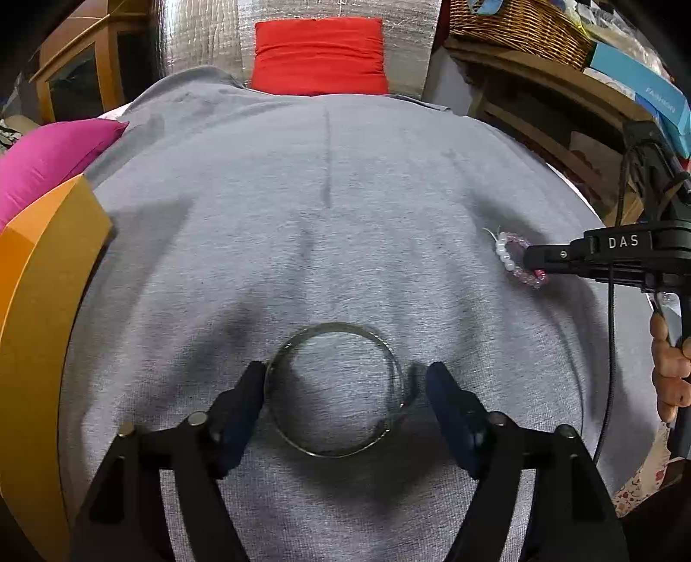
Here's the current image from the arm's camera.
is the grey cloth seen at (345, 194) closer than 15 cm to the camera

no

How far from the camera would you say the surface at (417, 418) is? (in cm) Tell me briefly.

Approximately 10.8 cm.

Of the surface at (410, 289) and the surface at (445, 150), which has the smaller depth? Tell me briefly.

The surface at (410, 289), I think.

